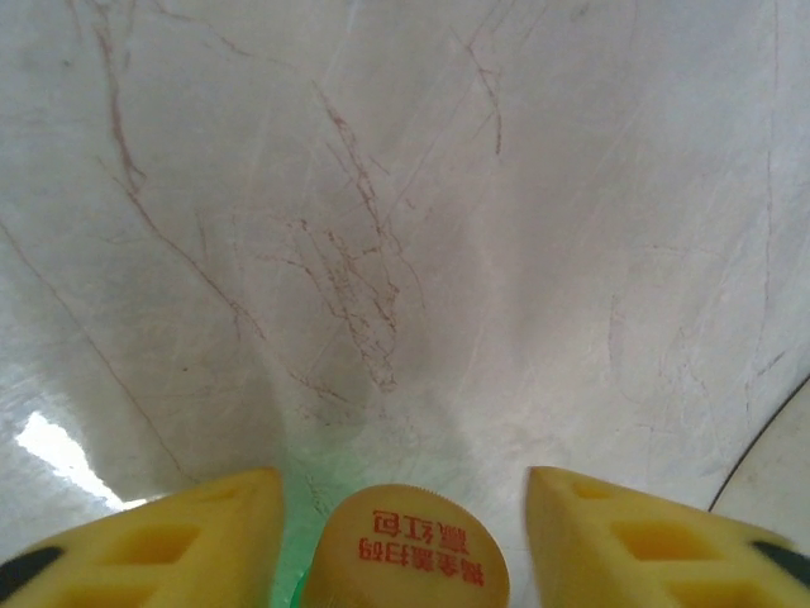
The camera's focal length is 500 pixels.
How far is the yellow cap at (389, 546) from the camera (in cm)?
7.6
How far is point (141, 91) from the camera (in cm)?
6.3
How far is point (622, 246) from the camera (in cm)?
10.7
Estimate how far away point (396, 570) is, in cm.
6.7
